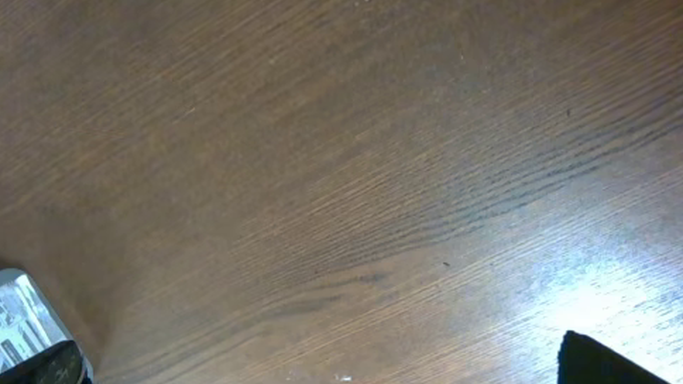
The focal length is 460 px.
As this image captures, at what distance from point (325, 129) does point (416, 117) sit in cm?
6.2

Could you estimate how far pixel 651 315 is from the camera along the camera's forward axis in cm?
33.3

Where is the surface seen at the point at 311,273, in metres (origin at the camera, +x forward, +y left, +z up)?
(0.333, 0.023, -0.059)

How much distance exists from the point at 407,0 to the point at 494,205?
14.7cm

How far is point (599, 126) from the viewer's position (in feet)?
1.019

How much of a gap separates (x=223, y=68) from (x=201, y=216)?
106 millimetres

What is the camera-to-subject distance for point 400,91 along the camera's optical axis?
12.14 inches

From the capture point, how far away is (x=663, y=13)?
0.976ft

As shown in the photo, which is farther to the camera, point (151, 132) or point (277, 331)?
point (277, 331)

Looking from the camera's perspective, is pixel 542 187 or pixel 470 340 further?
pixel 470 340

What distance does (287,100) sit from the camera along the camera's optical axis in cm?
31.0

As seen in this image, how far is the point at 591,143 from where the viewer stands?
31.2 cm

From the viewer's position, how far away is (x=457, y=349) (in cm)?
34.2

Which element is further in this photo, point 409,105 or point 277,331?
point 277,331

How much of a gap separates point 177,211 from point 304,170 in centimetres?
9.9

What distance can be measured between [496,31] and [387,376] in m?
0.253

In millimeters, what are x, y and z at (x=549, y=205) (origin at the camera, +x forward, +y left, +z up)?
(321, -140, -9)

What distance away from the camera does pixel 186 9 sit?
0.300 metres

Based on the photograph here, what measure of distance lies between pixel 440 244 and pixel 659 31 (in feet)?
0.618

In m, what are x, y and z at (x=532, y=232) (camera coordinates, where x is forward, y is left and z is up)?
(0.324, -0.130, -0.028)

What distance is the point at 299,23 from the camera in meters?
0.301
